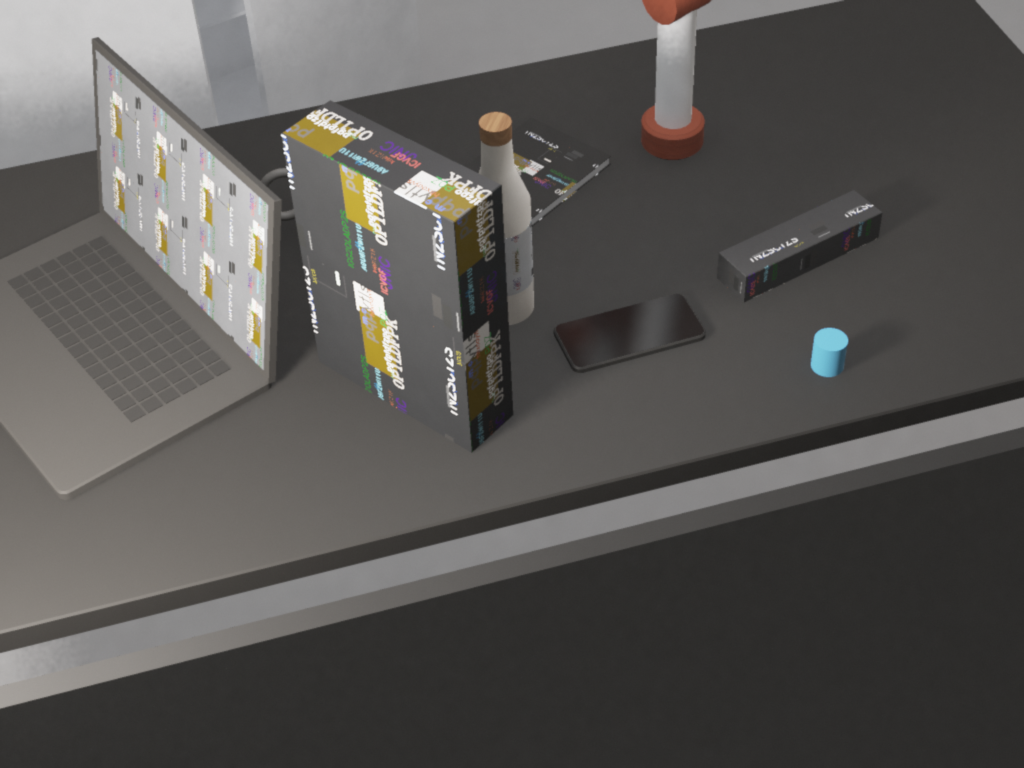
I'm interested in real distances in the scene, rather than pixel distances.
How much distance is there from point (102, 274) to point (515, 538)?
2.876 feet

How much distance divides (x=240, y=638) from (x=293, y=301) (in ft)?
1.765

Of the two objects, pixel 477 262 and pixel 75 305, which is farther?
pixel 75 305

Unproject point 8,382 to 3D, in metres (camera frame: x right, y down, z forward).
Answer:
(-0.493, -0.001, 1.631)

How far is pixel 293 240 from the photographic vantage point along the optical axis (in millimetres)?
1784

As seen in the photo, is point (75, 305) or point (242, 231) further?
point (75, 305)

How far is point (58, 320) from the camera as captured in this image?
1.690m

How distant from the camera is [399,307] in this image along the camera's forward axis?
149.2 cm

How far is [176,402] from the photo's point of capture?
1604 millimetres

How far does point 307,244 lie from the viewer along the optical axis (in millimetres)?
1533

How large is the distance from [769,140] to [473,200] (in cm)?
60.7

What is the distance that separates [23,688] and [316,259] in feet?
1.617

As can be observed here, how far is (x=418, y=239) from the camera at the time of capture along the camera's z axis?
4.617 ft

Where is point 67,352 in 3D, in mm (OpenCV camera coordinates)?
(-443, -31, 1658)

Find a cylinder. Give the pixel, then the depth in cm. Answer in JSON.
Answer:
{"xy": [829, 352], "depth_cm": 159.0}

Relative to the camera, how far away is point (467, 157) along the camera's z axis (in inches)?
73.77

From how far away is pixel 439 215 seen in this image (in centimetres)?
136.6

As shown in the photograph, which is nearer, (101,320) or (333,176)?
(333,176)
